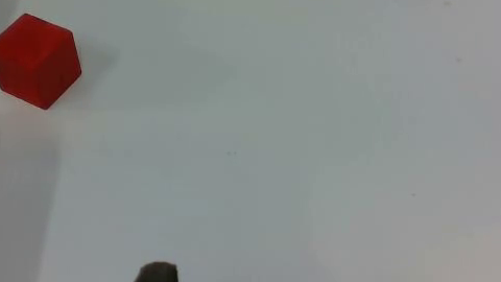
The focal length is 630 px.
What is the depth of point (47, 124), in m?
0.515
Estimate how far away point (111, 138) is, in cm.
50.4
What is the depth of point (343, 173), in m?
0.474
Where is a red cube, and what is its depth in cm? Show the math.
Location: (33, 60)
Endpoints: (4, 90), (66, 28)
Span in pixels = sqrt((66 - 4)^2 + (90 - 28)^2) = 88 px
Physical span ≈ 7.5 cm
Depth = focal length * physical span / span in pixels = 630 * 7.5 / 88 = 53.7 cm
